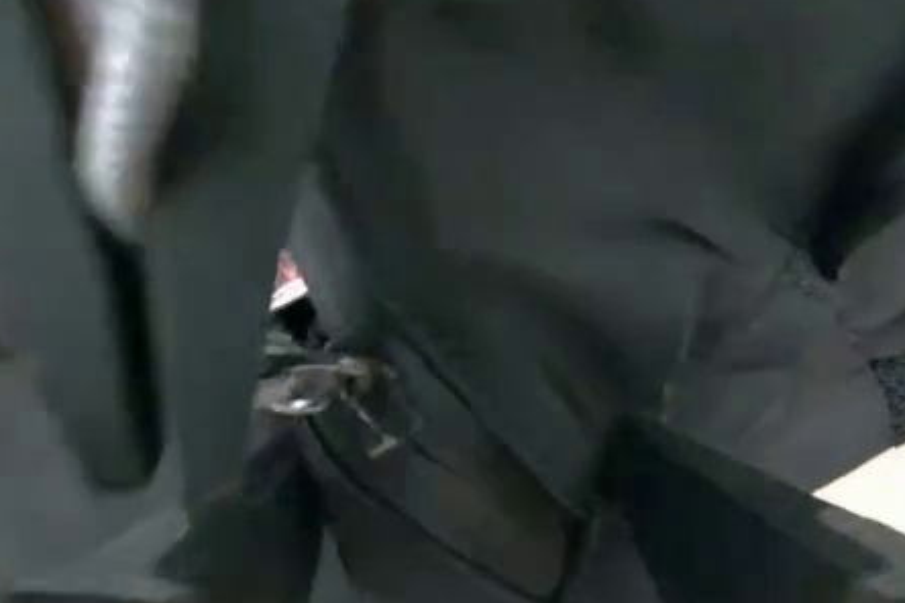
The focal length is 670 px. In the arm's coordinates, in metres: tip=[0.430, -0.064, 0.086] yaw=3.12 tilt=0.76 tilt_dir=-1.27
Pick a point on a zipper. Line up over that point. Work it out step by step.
Zipper: pixel (335, 396)
Going straight down, the gripper lands at: (472, 438)
Offset right in the image: about -0.014 m
Offset up in the image: about 0.002 m
Image right, in the arm's axes = (cos(yaw), sin(yaw)) = (cos(3.12), sin(3.12)) = (-1.000, 0.022)
Image up, in the arm's axes = (-sin(yaw), cos(yaw)) = (-0.022, -1.000)
Move = offset right * image right + offset up * image up = -0.014 * (-1.000, 0.022) + 0.002 * (-0.022, -1.000) = (0.014, -0.002) m
Goal = tip + move = (0.430, -0.064) + (0.014, -0.002) = (0.444, -0.066) m
Distance to move = sqrt(0.014^2 + (-0.002)^2) = 0.014 m
Already lined up (within 0.02 m)? 0.014 < 0.02, so yes
